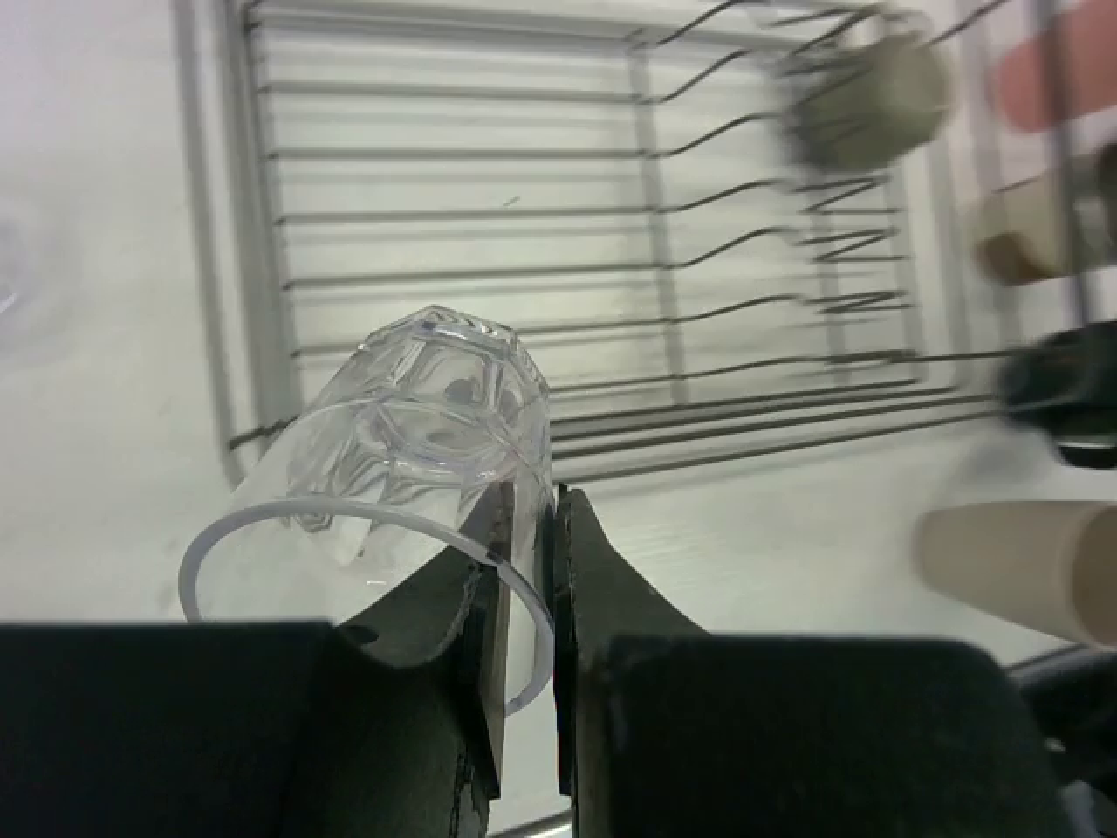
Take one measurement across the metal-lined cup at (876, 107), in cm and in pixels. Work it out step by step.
Physical size: about 6.3 cm
Opposite edges: (856, 51), (894, 157)
Size in the image = sqrt((894 - 856)^2 + (157 - 51)^2) = 113 px
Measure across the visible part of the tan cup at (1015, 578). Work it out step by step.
Physical size: about 6.7 cm
Opposite edges: (1015, 501), (1015, 622)
Size in the image = 622 - 501 = 121 px
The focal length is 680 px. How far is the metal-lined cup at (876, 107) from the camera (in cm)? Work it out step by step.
Depth = focal length * physical size / size in the image = 680 * 6.3 / 113 = 37.9 cm
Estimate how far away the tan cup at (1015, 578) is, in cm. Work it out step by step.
Depth = focal length * physical size / size in the image = 680 * 6.7 / 121 = 37.7 cm
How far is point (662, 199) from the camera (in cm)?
39.3
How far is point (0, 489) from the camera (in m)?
0.283
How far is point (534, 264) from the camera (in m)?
0.366
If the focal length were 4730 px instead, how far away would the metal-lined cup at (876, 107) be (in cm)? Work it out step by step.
Depth = focal length * physical size / size in the image = 4730 * 6.3 / 113 = 263.7 cm
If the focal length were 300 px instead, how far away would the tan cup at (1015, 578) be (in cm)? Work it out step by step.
Depth = focal length * physical size / size in the image = 300 * 6.7 / 121 = 16.6 cm
